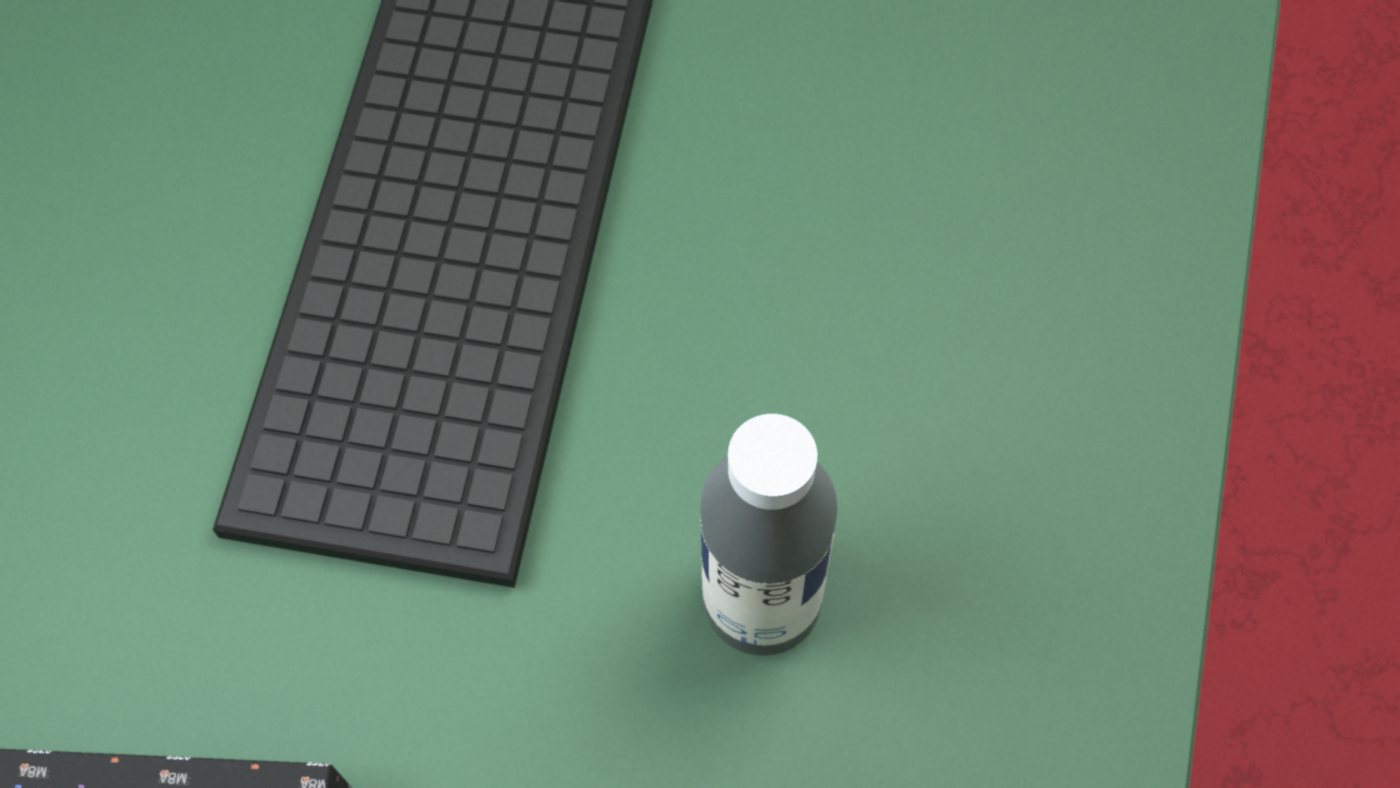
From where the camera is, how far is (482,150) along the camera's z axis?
2.609 ft

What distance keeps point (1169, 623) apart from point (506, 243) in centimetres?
33.3

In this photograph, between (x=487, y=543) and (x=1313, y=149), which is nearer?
(x=487, y=543)

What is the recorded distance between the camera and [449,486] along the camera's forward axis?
28.48 inches

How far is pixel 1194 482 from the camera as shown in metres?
0.739

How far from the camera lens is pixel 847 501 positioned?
2.418 ft

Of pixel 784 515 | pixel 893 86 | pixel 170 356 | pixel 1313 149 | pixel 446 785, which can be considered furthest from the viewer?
pixel 1313 149

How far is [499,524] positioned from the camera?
716 mm

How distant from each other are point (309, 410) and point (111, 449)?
0.091m

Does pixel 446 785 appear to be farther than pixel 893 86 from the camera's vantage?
No

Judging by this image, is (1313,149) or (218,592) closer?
(218,592)

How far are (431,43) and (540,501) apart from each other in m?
0.238

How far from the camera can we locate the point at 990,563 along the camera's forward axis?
2.376 ft

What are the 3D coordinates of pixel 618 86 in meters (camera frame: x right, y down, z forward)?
(-0.039, -0.147, 0.813)

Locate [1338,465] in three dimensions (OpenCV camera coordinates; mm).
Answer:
(650, 73, 1739)

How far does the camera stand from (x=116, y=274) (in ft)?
2.587

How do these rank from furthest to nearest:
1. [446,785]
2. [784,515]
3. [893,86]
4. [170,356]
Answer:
1. [893,86]
2. [170,356]
3. [446,785]
4. [784,515]

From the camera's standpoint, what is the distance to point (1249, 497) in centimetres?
172.5

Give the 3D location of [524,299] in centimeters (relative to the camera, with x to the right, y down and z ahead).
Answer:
(-7.8, -4.2, 76.1)

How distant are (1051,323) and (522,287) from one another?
239mm

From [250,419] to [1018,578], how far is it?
0.337 metres

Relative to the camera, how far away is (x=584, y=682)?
0.704 metres

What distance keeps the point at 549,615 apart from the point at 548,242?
0.172 meters
